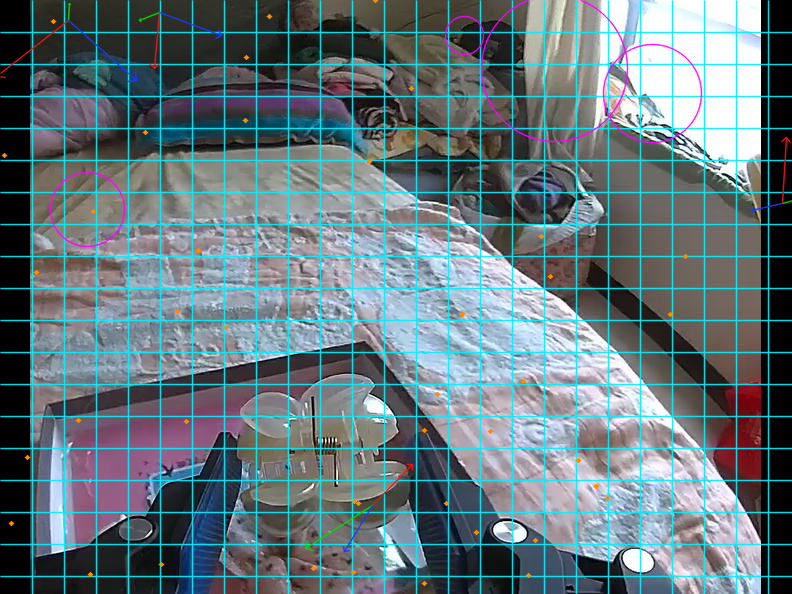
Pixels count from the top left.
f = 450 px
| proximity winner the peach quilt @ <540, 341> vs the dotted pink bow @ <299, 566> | dotted pink bow |
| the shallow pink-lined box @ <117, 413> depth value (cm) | 31.7 |
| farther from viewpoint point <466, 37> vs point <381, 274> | point <466, 37> |
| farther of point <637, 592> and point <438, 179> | point <438, 179> |
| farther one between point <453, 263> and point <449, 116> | point <449, 116> |
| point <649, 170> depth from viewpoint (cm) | 151.1 |
